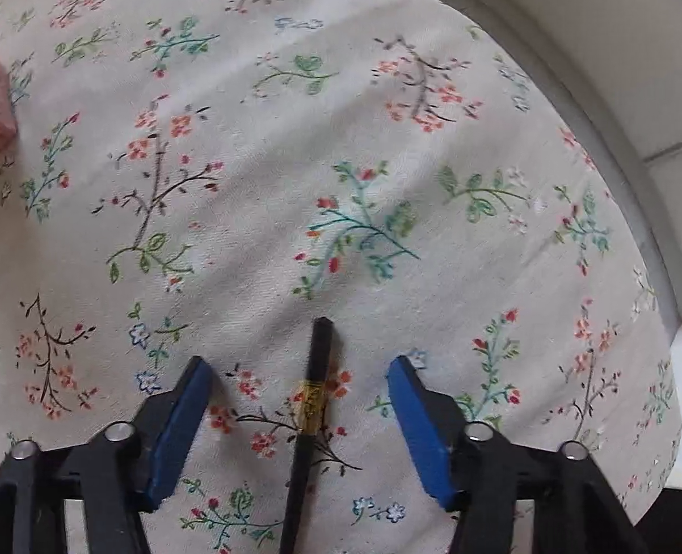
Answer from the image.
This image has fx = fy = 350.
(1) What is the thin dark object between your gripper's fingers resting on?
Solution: A flower-patterned cloth.
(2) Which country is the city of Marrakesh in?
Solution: Marrakesh is in Morocco.
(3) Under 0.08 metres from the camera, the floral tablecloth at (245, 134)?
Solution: no
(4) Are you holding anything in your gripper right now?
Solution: No, my gripper is open and its fingers aren't closed on anything.
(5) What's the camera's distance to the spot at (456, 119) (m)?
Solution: 0.132 metres
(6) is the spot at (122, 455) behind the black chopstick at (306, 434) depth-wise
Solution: no
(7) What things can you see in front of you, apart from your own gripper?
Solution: A floral cloth, a thin black stick with a gold band, part of a pinkish object, and a pale tiled surface.
